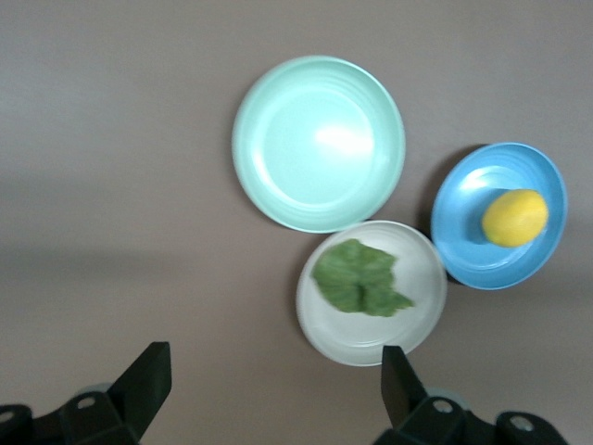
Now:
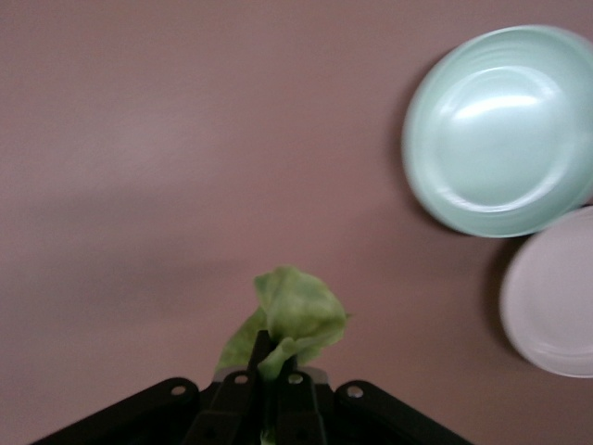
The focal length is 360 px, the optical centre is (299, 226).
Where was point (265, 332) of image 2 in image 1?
on the gripper
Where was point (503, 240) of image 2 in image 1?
[310, 234]
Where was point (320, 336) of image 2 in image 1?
moved
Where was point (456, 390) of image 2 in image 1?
[251, 370]
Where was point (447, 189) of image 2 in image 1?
[267, 177]
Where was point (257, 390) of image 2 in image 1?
on the gripper
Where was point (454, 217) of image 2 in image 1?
[268, 202]
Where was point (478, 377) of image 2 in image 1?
[273, 360]
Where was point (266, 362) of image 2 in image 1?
on the gripper
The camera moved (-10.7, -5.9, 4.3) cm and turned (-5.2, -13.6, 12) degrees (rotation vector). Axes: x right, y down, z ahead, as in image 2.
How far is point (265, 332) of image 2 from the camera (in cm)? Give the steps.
Same point in image 1: it moves with the camera, so can't triangulate
Depth ≈ 15.7 cm
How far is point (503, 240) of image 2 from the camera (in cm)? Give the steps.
Same point in image 1: (310, 234)
Lens distortion: small
Without the rotation = (310, 234) rotated by (5.2, 13.6, -12) degrees = (395, 189)
Shift in x = 395 − 503 = -108 px
Pixels from centre = 395 − 299 = 96 px
Depth = (focal length × move right − pixels from centre × move ahead) ÷ shift = (360 × (-10.7) − 96 × 4.3) ÷ (-108) = (-3852 − 412.8) ÷ (-108) = -4264.8 ÷ (-108) = 39.5 cm
